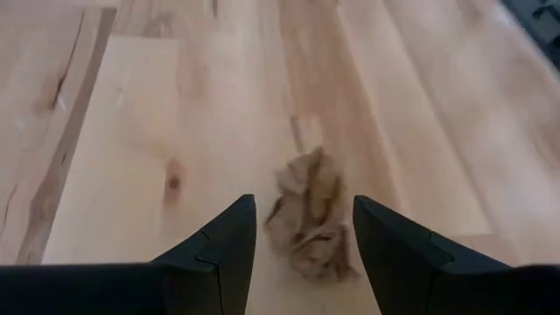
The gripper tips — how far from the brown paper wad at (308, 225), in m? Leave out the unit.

0.020

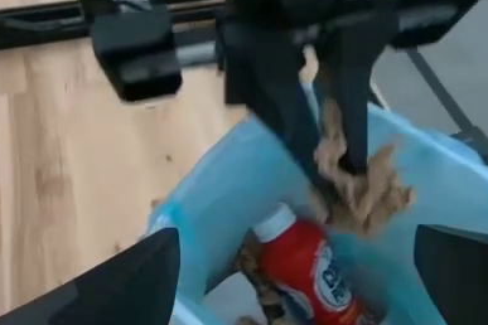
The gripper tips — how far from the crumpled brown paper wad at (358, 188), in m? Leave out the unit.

0.089

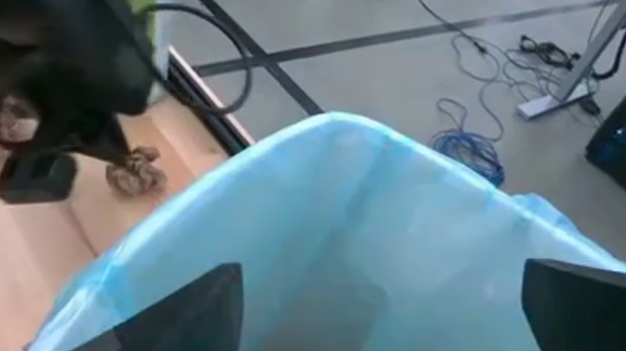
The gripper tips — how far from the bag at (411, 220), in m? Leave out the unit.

0.129

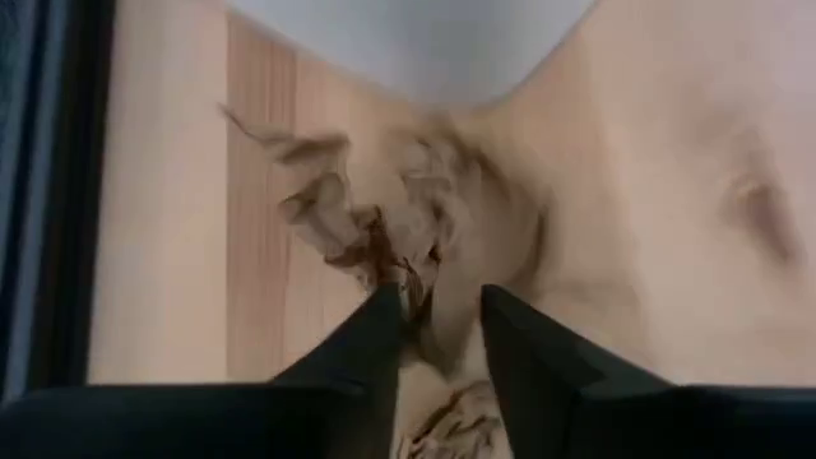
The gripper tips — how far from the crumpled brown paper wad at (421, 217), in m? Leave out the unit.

0.030

